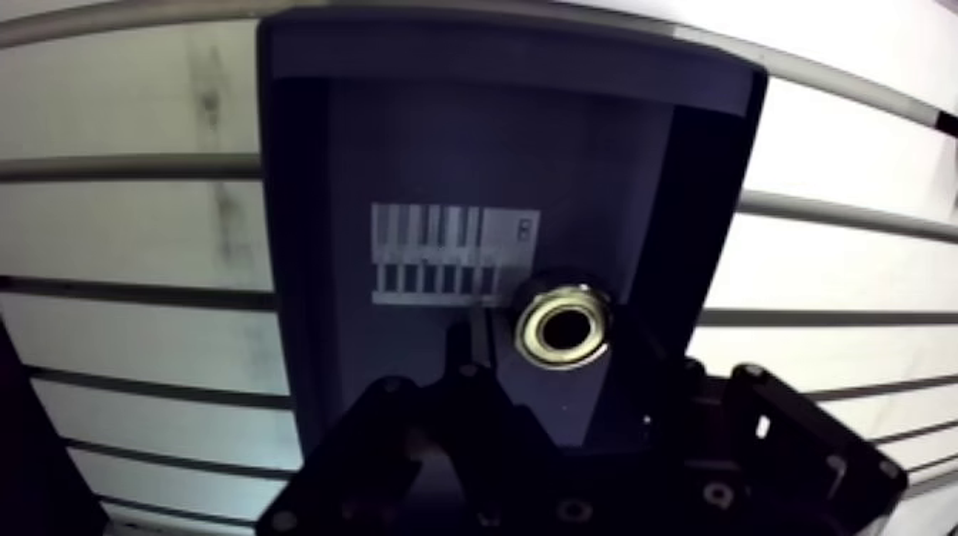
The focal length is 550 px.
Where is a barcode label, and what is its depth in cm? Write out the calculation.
Location: (454, 255)
Endpoints: (371, 252), (532, 259)
Apparent size = √((532 - 371)² + (259 - 252)²) = 161 px
Actual size ≈ 5.0 cm
Distance = focal length · actual size / apparent size = 550 · 5.0 / 161 = 17.1 cm
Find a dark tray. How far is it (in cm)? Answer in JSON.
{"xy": [429, 144], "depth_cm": 15.0}
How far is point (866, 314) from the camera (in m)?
0.210
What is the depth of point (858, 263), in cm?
18.9
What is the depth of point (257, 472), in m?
0.236
